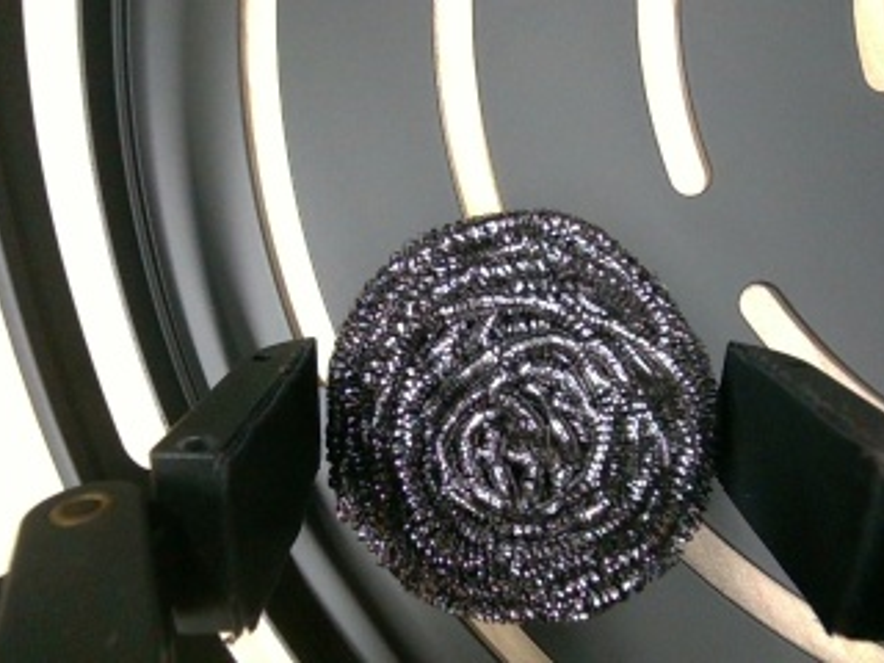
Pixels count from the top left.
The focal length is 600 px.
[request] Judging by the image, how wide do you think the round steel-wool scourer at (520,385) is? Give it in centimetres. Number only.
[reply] 4.8
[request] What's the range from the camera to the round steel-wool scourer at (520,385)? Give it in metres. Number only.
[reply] 0.072
